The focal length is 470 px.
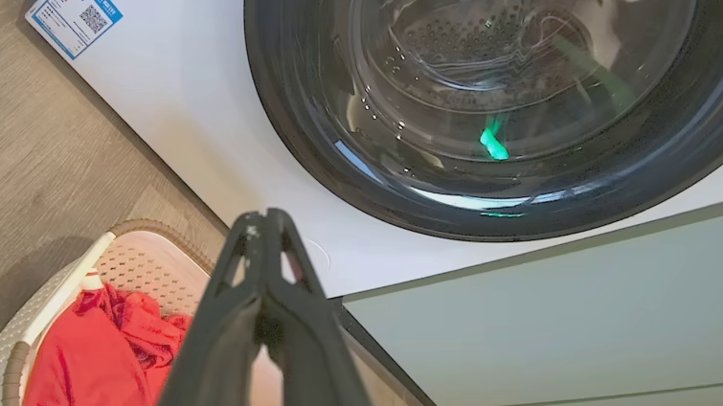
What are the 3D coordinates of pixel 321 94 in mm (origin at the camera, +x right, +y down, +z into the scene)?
(-42, -114, 489)

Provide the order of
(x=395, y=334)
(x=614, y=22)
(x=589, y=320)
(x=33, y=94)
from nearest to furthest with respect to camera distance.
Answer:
(x=614, y=22)
(x=33, y=94)
(x=589, y=320)
(x=395, y=334)

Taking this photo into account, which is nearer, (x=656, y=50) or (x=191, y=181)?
(x=656, y=50)

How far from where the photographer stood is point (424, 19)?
18.69 inches

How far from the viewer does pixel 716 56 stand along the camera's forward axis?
432 mm

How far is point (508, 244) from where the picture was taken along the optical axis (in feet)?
2.14

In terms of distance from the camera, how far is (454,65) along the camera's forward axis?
1.654 ft

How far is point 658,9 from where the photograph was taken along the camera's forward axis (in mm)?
431

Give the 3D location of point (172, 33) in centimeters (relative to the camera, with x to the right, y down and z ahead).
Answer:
(-20.7, -18.7, 48.1)

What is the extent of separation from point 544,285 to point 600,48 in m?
0.36

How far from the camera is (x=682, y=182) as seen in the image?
50.9 centimetres

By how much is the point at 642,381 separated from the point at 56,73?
102.4 centimetres

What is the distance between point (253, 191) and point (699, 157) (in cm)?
48.6

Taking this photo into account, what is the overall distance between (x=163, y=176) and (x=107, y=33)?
223 mm

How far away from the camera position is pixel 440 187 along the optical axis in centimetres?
55.7

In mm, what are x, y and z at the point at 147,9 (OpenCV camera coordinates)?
(-228, -209, 462)

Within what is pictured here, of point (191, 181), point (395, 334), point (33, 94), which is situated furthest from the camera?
point (395, 334)

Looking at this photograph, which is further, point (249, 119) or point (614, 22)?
point (249, 119)

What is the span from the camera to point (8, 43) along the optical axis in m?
0.49

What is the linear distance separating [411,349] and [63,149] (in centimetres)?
67.4

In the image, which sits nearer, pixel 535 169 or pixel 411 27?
pixel 411 27

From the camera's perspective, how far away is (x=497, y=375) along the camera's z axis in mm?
924

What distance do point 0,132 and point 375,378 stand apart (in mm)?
822
